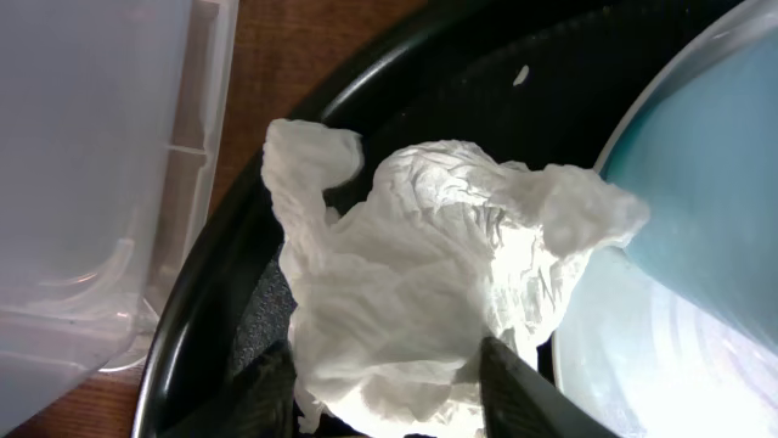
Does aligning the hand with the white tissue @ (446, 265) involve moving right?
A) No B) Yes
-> B)
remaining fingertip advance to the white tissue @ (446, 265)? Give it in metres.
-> 0.005 metres
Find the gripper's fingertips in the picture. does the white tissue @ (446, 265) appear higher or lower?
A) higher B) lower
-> A)
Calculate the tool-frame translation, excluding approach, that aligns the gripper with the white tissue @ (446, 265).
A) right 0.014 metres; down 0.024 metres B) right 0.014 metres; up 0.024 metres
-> B)
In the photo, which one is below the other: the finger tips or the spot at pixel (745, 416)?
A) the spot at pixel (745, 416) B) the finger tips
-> A)
